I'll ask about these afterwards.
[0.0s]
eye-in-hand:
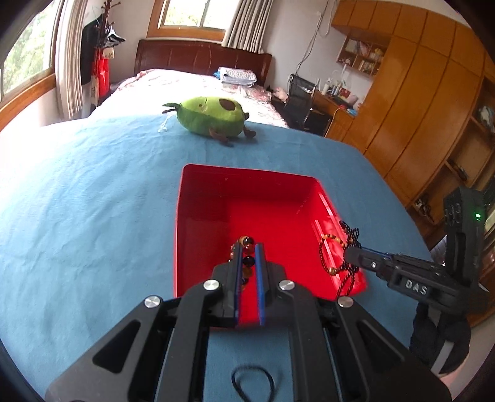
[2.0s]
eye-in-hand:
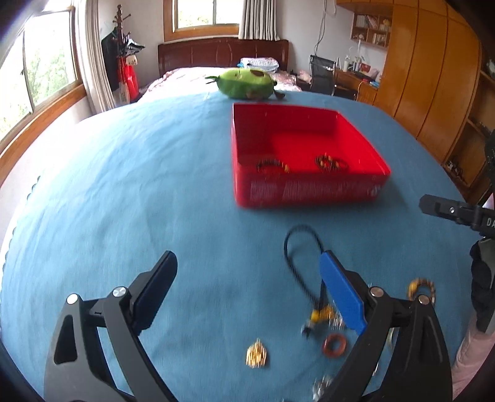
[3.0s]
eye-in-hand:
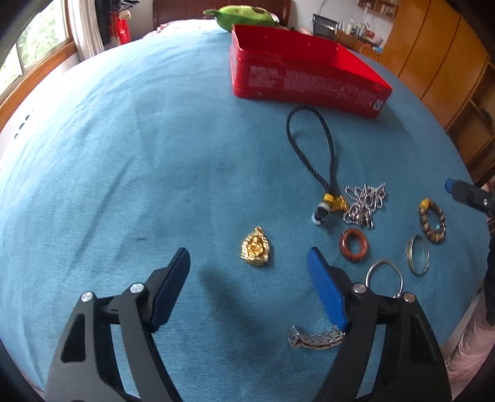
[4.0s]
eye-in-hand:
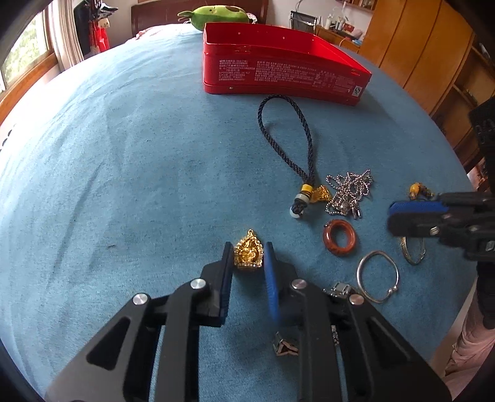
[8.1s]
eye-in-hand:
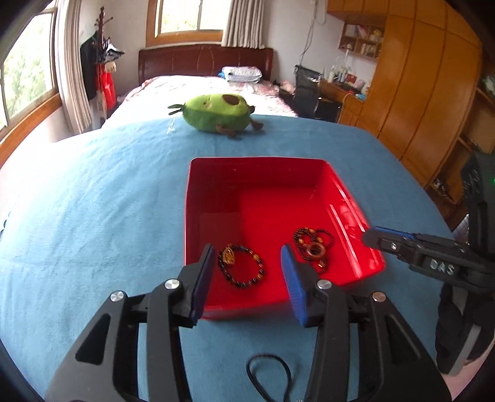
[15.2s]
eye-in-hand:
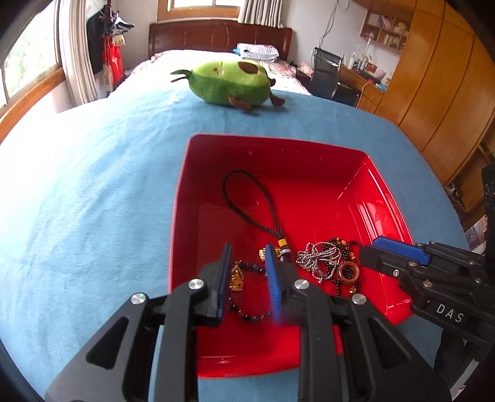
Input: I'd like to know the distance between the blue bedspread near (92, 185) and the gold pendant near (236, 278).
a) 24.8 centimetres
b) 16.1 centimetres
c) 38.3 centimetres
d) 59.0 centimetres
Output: a
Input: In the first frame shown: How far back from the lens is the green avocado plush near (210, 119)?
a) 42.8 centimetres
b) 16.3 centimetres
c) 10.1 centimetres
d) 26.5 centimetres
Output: a
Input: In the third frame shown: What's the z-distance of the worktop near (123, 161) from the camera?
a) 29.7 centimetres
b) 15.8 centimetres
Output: b
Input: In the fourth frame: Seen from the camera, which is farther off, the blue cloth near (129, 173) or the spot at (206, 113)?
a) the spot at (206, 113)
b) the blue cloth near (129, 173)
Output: a
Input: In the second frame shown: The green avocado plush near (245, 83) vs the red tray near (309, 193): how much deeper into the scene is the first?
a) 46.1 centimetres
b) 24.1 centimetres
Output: b
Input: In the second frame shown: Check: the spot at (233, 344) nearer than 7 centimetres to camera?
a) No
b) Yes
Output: a
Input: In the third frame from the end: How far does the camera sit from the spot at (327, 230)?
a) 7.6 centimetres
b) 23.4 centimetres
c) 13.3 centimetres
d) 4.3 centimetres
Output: c
